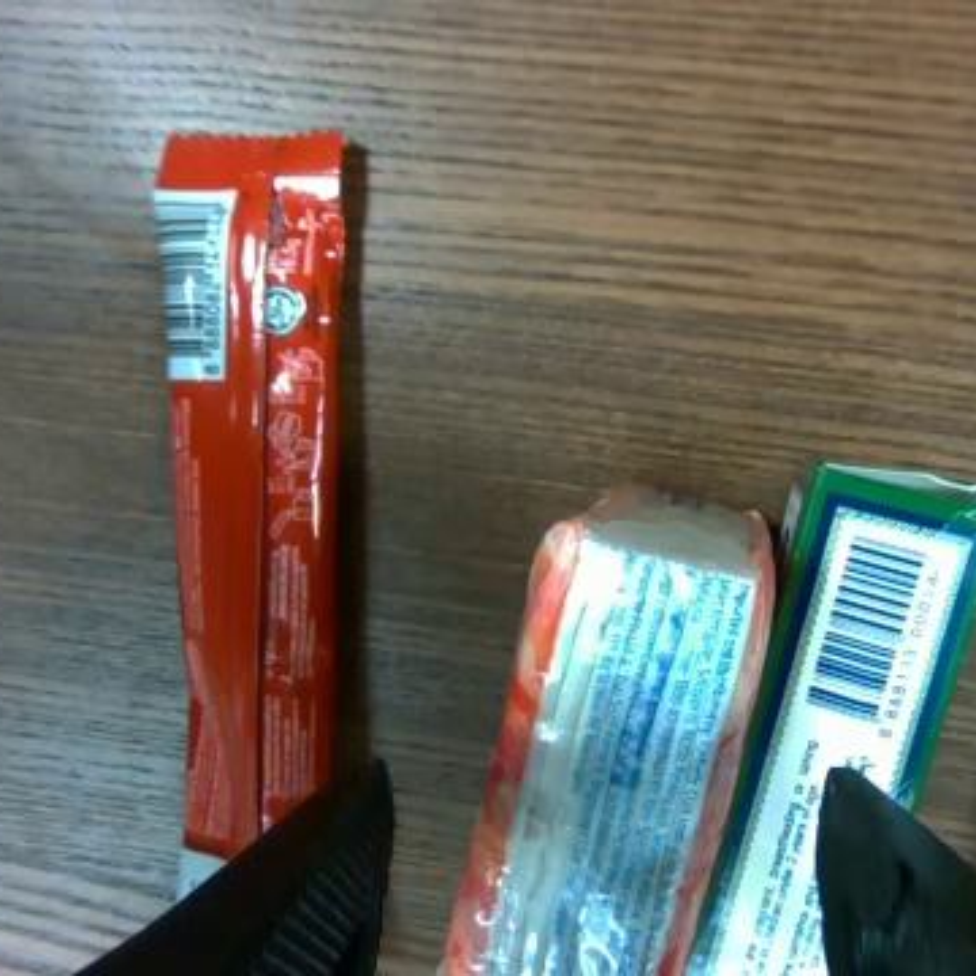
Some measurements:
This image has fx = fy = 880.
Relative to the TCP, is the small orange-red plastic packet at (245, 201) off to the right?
no

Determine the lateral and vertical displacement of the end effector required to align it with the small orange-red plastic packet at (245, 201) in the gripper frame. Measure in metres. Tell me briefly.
Shift 0.060 metres to the left and 0.053 metres up.

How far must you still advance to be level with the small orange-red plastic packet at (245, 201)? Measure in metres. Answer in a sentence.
The fingertips would draw even with the small orange-red plastic packet at (245, 201) after a forward move of 0.082 metres.

